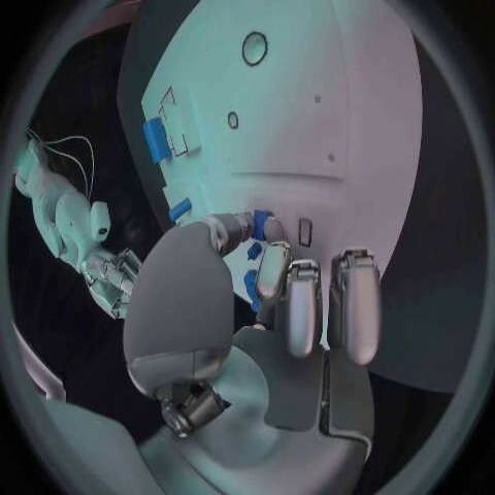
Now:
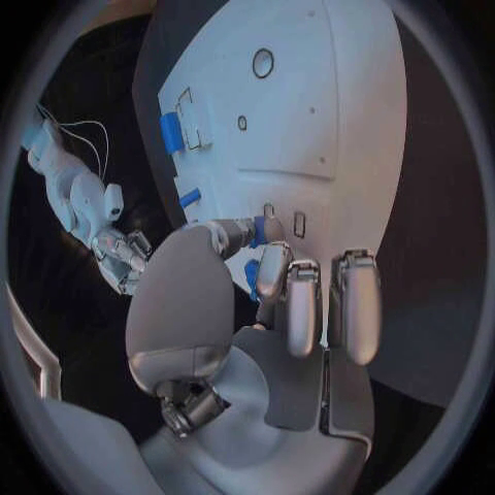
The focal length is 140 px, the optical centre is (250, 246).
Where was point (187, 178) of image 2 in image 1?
[176, 188]
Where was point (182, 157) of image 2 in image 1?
[169, 165]
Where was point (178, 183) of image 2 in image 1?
[168, 194]
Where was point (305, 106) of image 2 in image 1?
[308, 95]
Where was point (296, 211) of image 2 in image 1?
[301, 218]
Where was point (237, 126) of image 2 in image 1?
[227, 124]
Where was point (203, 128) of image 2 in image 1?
[189, 131]
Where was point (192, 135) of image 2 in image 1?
[178, 140]
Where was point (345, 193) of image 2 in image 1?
[357, 194]
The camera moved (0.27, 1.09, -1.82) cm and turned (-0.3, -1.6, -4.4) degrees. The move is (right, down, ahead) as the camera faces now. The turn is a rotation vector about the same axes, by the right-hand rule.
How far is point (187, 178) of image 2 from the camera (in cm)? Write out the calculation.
In image 1: (176, 188)
Lens distortion: too large to triangulate
Depth by eye ≈ 26.1 cm
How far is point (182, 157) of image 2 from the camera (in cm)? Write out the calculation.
In image 1: (169, 165)
Lens distortion: too large to triangulate
Depth by eye ≈ 24.7 cm
